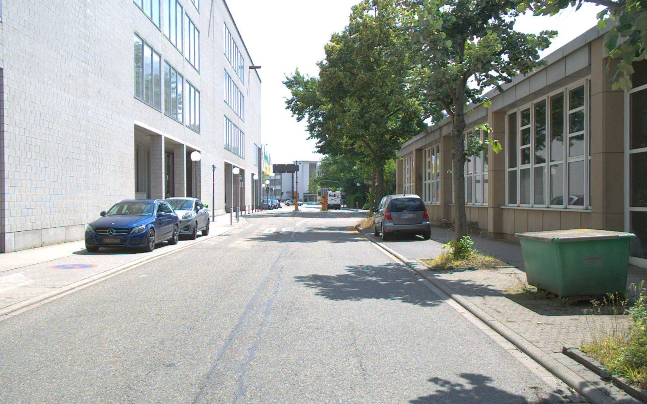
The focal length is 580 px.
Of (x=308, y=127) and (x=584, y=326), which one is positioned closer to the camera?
(x=584, y=326)

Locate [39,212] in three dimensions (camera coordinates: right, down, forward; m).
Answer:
(-8.56, 0.30, 17.38)

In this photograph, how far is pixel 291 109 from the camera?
59290mm

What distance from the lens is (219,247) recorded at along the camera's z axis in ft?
60.7

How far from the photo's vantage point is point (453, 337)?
6.60m

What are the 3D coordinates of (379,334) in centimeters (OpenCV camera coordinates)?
(64, 144, 658)

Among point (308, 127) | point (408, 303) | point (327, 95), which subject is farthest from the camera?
point (308, 127)

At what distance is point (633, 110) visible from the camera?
12.3 meters

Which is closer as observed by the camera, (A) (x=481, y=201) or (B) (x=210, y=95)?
(A) (x=481, y=201)

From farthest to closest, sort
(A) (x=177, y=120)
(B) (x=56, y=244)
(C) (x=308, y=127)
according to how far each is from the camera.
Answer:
1. (C) (x=308, y=127)
2. (A) (x=177, y=120)
3. (B) (x=56, y=244)

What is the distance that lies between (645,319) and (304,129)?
61.2m

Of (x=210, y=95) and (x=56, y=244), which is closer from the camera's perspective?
(x=56, y=244)

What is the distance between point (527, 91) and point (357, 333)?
1231cm

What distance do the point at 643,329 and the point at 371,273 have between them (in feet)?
22.9

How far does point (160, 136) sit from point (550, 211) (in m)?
22.1

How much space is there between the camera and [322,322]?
23.2 ft

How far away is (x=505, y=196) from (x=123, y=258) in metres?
12.7

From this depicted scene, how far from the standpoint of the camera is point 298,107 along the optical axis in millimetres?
59283

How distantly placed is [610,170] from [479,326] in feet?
23.2

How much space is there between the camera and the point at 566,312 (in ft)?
24.8

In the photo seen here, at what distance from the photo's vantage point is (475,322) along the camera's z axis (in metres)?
7.25

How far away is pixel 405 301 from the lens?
28.5 feet

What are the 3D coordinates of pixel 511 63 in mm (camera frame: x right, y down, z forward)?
(3921, -2752, 12003)
